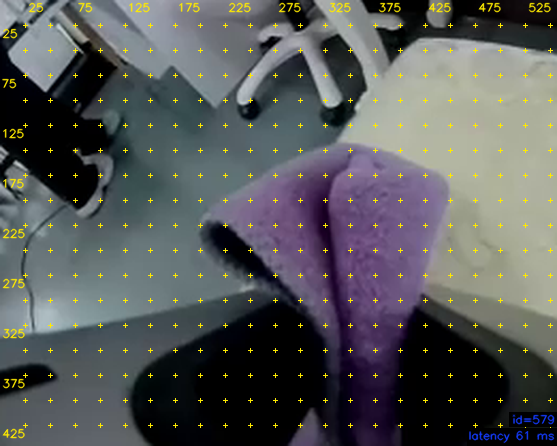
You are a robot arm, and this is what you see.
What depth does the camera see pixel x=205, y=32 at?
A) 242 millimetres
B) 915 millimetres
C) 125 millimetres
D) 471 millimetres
B
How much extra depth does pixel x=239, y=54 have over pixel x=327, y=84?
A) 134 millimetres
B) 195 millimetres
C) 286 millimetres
C
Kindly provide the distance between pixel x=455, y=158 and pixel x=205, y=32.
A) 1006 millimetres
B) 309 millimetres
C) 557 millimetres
A
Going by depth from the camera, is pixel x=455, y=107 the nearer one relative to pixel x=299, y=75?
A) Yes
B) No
A
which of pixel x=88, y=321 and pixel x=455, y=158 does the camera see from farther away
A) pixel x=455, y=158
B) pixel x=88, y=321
B
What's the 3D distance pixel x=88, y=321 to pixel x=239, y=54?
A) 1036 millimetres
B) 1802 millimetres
A
